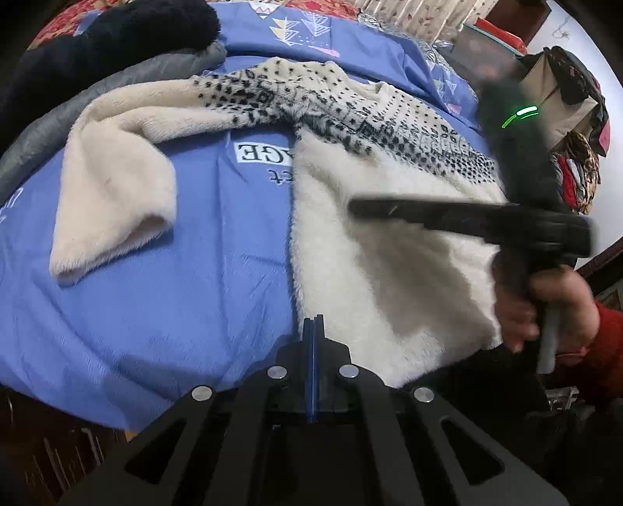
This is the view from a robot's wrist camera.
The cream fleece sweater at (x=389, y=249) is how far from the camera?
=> 19.5 cm
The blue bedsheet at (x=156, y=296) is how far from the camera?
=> 12.8 cm
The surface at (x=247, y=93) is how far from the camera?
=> 21.5 cm
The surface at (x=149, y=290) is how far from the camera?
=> 12.8 cm
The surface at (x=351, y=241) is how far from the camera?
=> 18.8 cm
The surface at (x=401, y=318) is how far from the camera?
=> 17.0 cm
